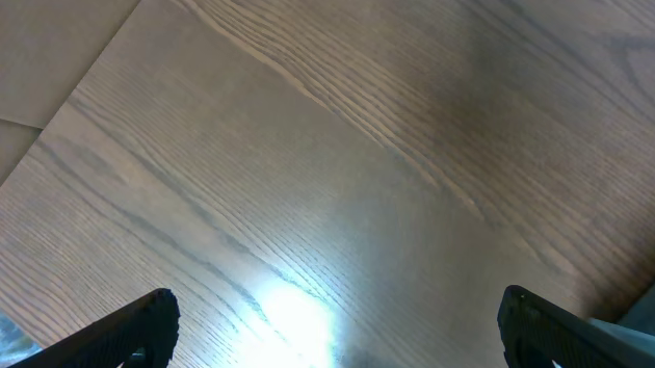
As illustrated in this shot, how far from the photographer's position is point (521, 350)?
8.4 cm

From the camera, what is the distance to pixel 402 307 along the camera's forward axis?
380mm

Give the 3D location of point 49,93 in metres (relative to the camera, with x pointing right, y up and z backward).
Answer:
(-0.353, 0.116, -0.429)

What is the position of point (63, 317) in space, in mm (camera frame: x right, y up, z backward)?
(-327, -166, -418)

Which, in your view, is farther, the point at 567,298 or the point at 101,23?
the point at 101,23

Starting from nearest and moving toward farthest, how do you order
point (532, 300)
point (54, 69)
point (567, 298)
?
point (532, 300) < point (567, 298) < point (54, 69)

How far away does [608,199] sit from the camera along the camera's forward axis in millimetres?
368

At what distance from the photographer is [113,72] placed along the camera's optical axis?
439mm

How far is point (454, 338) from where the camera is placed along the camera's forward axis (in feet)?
1.218

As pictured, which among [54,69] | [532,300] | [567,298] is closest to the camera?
[532,300]

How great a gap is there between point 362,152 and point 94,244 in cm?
35.3

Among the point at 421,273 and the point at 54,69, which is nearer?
the point at 421,273

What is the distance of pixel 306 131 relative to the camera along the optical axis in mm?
408

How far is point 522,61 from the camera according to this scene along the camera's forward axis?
1.278 ft

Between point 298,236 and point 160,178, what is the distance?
189 millimetres

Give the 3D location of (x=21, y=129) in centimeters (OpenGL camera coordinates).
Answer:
(-38.7, 6.9, -42.7)

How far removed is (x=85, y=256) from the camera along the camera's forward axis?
1.383ft

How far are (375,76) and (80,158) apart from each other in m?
0.389

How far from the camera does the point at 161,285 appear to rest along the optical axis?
1.342ft

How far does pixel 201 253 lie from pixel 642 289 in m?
0.496

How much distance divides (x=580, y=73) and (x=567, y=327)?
1.401ft

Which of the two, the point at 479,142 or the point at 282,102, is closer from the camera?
the point at 479,142

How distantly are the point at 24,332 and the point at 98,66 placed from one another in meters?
0.349
